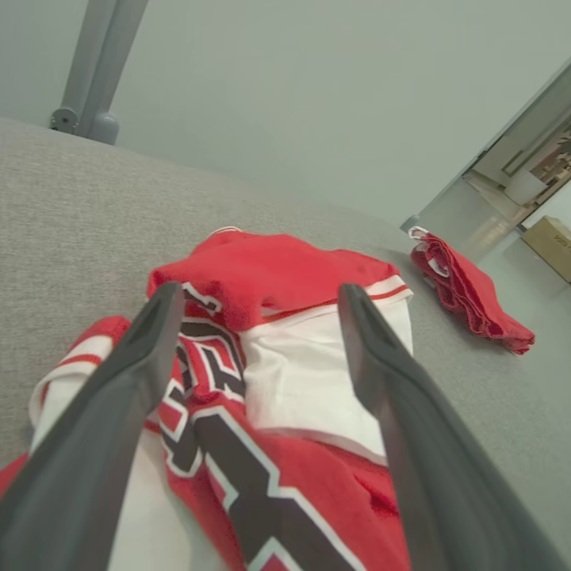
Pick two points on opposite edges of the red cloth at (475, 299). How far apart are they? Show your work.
Real span ≈ 16.3 cm
Endpoints: (418, 247), (528, 348)
Span in pixels = √((528 - 418)² + (348 - 247)²) = 149 px
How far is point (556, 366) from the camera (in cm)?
154.8
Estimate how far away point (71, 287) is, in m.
0.19
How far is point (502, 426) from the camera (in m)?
0.32
